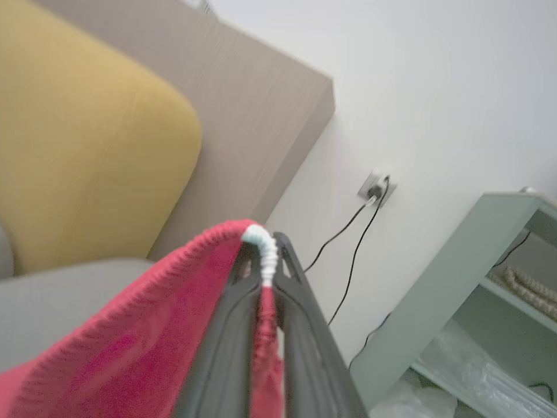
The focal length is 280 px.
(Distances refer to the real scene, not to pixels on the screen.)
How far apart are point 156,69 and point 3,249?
0.57 m

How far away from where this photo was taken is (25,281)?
34.0 cm

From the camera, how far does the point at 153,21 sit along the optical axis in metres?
0.77

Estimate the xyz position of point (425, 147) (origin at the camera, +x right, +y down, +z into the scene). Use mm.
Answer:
(438, -182, 866)

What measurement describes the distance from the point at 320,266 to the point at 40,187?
757 mm

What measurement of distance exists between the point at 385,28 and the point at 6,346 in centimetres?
110.5

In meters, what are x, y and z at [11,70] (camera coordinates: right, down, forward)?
(-0.488, -0.255, 0.484)

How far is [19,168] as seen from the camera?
47.4 centimetres

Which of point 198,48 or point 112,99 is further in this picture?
point 198,48

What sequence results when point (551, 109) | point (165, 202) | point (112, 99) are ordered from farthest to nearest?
point (551, 109)
point (165, 202)
point (112, 99)

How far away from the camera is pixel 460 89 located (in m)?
0.84

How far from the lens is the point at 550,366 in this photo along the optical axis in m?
0.80

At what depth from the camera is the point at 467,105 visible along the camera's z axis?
839 mm

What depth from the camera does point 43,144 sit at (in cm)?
46.7

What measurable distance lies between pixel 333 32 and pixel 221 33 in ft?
1.27

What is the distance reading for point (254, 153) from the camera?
28.15 inches

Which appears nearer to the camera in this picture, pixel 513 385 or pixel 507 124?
pixel 513 385

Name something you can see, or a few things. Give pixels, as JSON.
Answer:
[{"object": "garment", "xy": [138, 348]}]
